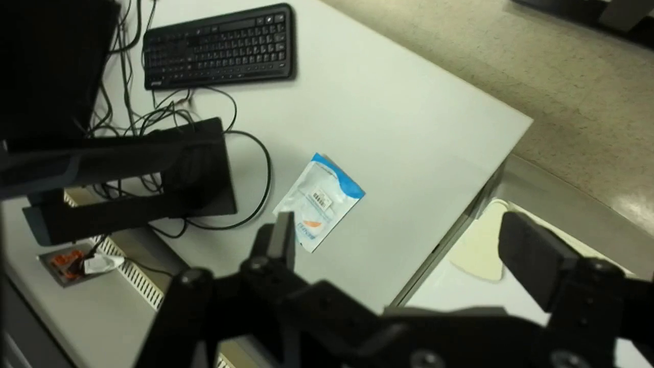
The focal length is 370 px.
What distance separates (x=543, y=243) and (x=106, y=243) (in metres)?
1.150

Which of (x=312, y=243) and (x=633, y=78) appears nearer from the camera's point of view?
(x=312, y=243)

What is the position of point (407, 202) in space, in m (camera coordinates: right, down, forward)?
(0.152, 0.033, 0.723)

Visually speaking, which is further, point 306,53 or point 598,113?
point 598,113

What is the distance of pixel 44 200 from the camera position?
679 mm

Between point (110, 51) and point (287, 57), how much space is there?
24.67 inches

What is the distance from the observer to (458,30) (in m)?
1.354

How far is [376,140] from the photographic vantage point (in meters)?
0.737

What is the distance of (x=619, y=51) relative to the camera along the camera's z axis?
1153 mm

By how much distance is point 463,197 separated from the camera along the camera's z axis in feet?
2.205

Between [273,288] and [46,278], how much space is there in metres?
1.078

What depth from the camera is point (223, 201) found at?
37.13 inches

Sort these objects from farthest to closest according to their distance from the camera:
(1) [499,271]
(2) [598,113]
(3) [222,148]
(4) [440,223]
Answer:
(2) [598,113], (3) [222,148], (4) [440,223], (1) [499,271]

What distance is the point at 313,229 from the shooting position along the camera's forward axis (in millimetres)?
832

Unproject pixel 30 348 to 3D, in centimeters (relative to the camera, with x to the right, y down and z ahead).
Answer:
(-62.3, 34.0, 78.4)

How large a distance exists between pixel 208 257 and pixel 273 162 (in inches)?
13.66

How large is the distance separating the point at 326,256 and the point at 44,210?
544mm

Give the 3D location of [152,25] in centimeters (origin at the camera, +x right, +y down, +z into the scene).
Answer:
(-46.6, -42.2, 99.0)

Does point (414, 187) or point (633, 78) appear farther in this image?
point (633, 78)

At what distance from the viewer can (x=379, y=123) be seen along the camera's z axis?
728mm

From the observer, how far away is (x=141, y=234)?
1.092 m

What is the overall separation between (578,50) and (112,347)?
5.074 feet

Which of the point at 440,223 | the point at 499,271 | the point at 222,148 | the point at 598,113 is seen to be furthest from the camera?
the point at 598,113
